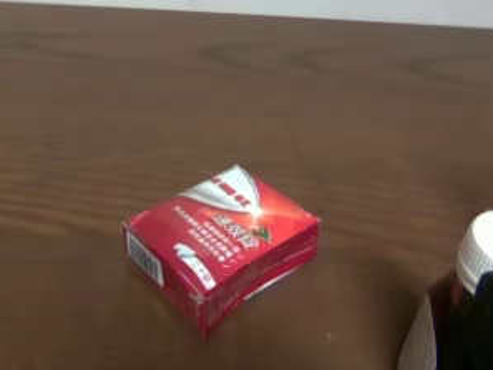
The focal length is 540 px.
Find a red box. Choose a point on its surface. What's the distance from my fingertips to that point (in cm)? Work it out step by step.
Where the fingertips would meet: pixel (196, 303), depth ≈ 9.5 cm
Red box: pixel (223, 248), depth ≈ 27.5 cm
Ahead = object depth − fingertip depth = 27.5 − 9.5 = 18.0 cm
Right of the fingertips ≈ 1.2 cm
Down from the fingertips ≈ 3.5 cm
Distance = √(ahead² + right² + down²) = √(18.0² + 1.2² + 3.5²) = 18.4 cm
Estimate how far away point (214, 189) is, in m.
0.32
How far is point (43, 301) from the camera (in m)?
0.29
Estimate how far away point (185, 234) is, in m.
0.28
